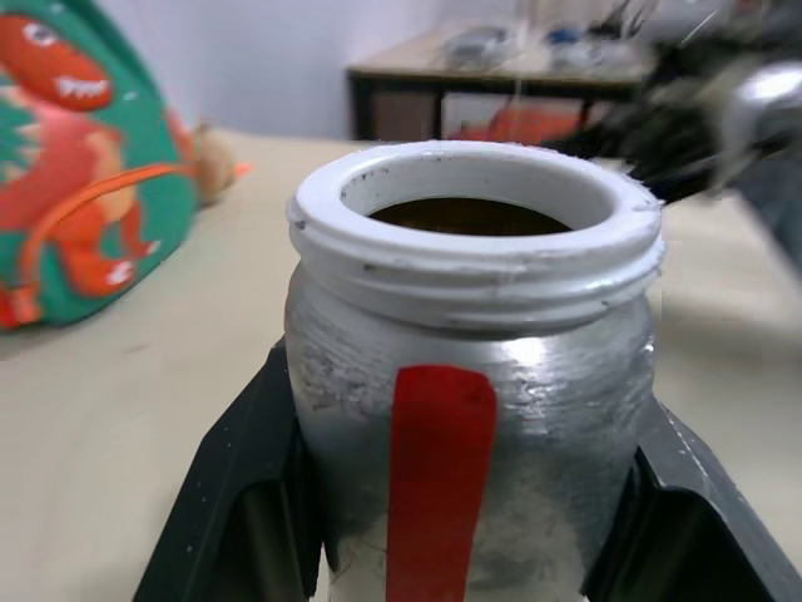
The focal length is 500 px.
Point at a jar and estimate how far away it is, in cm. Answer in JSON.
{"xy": [471, 370], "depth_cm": 5.3}
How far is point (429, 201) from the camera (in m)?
0.073
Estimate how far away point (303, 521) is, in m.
0.065
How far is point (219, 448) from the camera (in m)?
0.062
